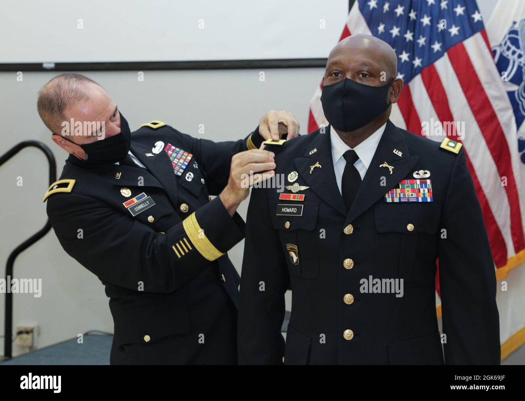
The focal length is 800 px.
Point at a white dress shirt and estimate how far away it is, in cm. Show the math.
Pixel: (359, 149)
Edge pixels: (333, 166), (386, 127)
Apparent size = √((386 - 333)² + (166 - 127)²) = 66 px
Physical size ≈ 16.1 cm
Depth = focal length · physical size / apparent size = 800 · 16.1 / 66 = 195.2 cm
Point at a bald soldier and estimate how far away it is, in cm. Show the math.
Pixel: (367, 237)
Edge pixels: (356, 35), (374, 362)
Apparent size = √((374 - 356)² + (362 - 35)²) = 327 px
Physical size ≈ 78.9 cm
Depth = focal length · physical size / apparent size = 800 · 78.9 / 327 = 193.0 cm
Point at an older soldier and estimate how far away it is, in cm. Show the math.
Pixel: (153, 222)
Edge pixels: (82, 76), (210, 363)
Apparent size = √((210 - 82)² + (363 - 76)²) = 314 px
Physical size ≈ 91.4 cm
Depth = focal length · physical size / apparent size = 800 · 91.4 / 314 = 232.9 cm
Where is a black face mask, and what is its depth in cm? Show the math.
Pixel: (353, 103)
Edge pixels: (323, 108), (386, 99)
Apparent size = √((386 - 323)² + (108 - 99)²) = 64 px
Physical size ≈ 15.2 cm
Depth = focal length · physical size / apparent size = 800 · 15.2 / 64 = 190.0 cm
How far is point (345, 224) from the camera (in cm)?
190.5
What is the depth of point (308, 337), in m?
1.94
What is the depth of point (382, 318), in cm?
189.6
